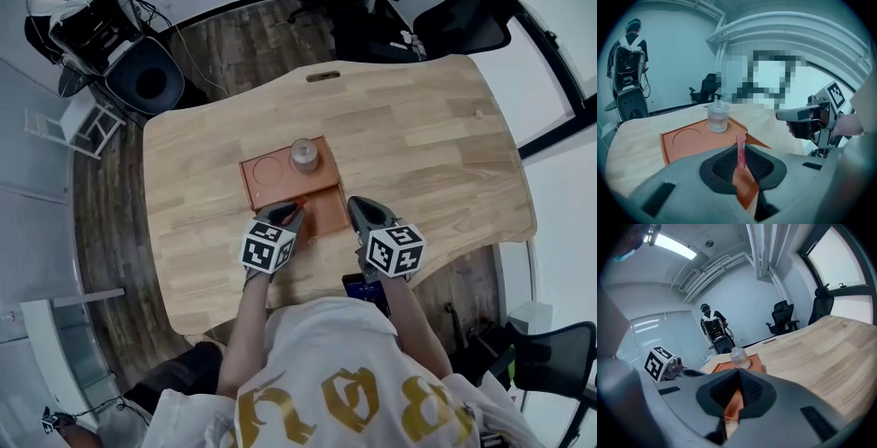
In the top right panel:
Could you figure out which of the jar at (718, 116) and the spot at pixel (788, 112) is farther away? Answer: the jar at (718, 116)
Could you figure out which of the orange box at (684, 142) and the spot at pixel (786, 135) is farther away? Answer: the spot at pixel (786, 135)
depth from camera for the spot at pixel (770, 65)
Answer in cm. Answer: 119.7 centimetres
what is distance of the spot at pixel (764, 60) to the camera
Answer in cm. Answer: 122.0 centimetres
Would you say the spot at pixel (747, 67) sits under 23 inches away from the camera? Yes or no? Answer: no
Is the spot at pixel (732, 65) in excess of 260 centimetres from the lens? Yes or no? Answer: no
